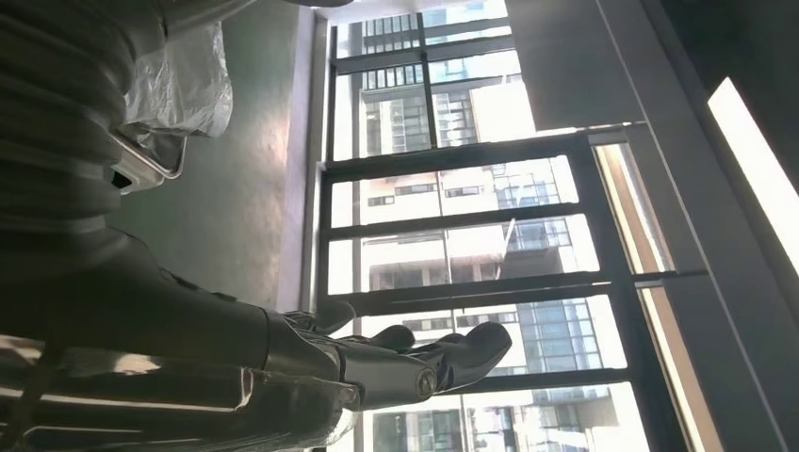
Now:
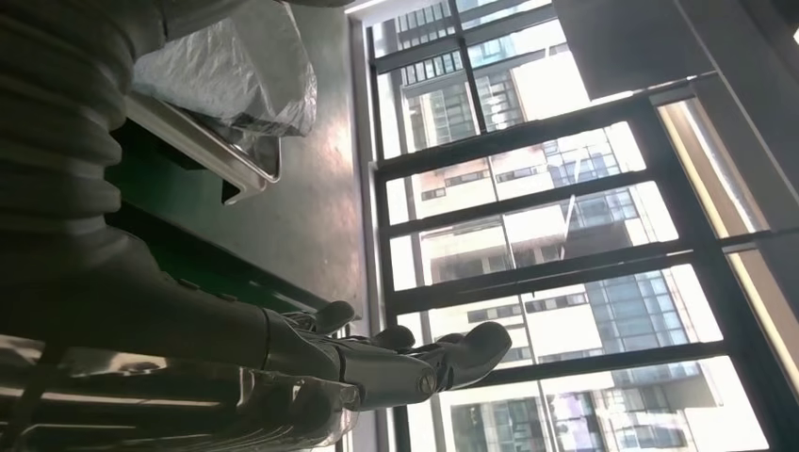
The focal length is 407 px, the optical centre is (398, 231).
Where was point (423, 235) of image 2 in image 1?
[365, 241]
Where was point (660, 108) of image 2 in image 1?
[598, 148]
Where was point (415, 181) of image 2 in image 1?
[364, 186]
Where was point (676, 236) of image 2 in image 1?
[597, 268]
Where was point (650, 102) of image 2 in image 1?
[588, 141]
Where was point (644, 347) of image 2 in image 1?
[562, 369]
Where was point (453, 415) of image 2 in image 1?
[376, 423]
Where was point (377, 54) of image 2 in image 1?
[339, 54]
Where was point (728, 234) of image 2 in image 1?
[643, 271]
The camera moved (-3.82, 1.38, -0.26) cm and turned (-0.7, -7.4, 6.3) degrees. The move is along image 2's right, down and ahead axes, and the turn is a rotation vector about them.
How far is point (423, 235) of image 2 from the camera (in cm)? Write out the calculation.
In image 1: (365, 241)
Lens distortion: small
Without the rotation = (365, 241) rotated by (0.7, 7.4, -6.3) degrees = (419, 237)
Disparity in x = 419 − 423 = -4 px, too small to triangulate
Depth ≈ 313.2 cm
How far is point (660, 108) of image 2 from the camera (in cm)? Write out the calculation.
In image 1: (598, 148)
Lens distortion: small
Without the rotation = (598, 148) rotated by (0.7, 7.4, -6.3) degrees = (657, 110)
Disparity in x = 657 − 660 = -3 px, too small to triangulate
Depth ≈ 267.1 cm
